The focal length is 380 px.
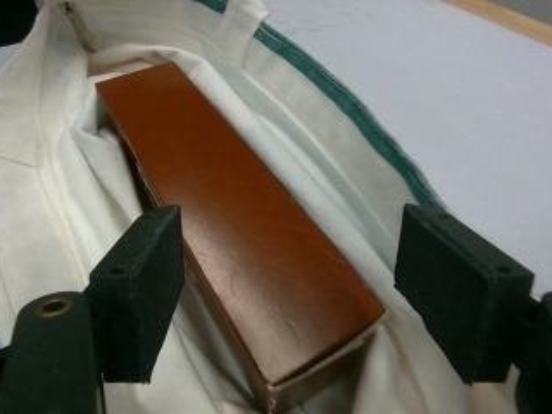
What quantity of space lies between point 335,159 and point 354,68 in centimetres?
17.3

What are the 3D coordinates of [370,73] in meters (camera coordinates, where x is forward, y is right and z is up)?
(0.316, 0.078, 0.112)

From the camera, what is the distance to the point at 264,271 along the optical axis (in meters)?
0.137

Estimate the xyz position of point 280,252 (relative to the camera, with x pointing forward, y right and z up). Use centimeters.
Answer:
(14.2, 0.1, -1.7)

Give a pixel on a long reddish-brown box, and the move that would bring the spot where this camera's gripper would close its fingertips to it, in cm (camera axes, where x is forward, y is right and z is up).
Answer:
(249,233), offset (3.4, -1.4, -0.4)

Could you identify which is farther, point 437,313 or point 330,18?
point 330,18

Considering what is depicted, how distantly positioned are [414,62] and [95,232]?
292mm

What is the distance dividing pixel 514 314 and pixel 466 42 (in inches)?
14.06

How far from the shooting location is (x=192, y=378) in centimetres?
14.5

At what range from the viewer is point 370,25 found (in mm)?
373

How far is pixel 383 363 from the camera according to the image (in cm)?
13.9

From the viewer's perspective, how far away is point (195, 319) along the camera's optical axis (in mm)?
174

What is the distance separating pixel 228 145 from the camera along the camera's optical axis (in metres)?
0.176

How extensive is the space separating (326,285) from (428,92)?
229 millimetres

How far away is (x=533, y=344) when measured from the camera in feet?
0.228

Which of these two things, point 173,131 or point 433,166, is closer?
point 173,131

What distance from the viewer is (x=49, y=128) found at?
0.688ft

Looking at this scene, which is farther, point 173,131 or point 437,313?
point 173,131
